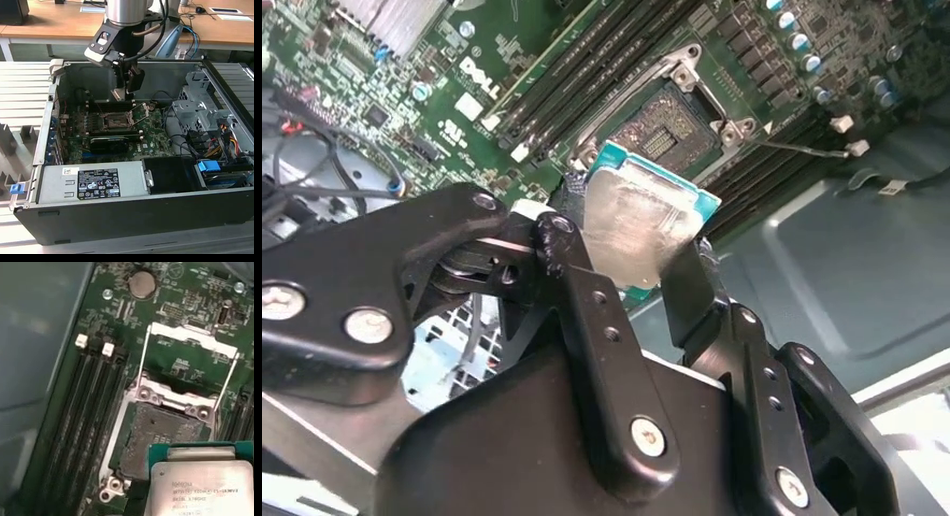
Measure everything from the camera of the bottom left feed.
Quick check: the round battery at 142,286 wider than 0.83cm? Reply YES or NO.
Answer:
YES
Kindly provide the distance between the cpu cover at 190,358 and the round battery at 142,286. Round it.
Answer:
6cm
